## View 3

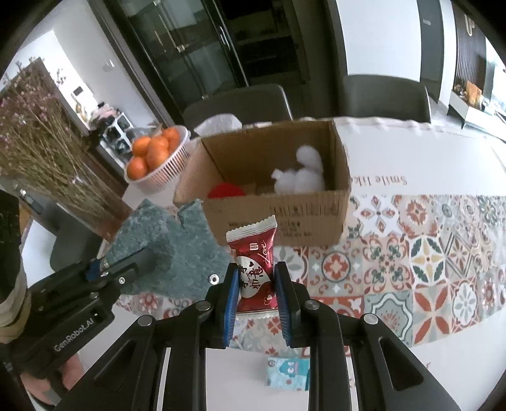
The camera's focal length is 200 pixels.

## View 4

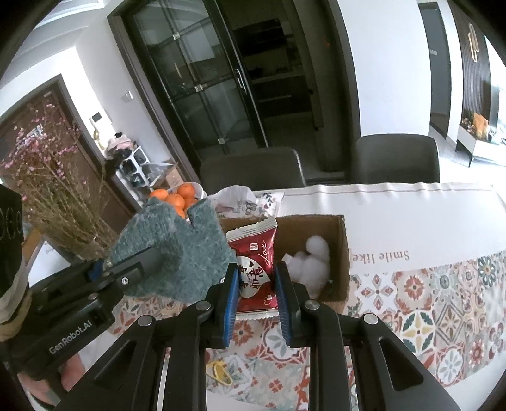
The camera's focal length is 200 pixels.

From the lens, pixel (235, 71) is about 42.1in away.
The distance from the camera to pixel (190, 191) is 25.6in.
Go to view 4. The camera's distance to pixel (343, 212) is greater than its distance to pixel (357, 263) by 4.2in.
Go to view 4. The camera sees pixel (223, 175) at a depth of 26.4in.
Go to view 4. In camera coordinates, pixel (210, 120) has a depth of 56.4in.
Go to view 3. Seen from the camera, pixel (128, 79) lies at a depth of 40.9in.
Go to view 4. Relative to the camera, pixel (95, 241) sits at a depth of 12.9in.
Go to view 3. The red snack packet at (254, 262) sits 4.5in from the camera.
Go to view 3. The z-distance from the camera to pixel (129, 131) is 54.6in.
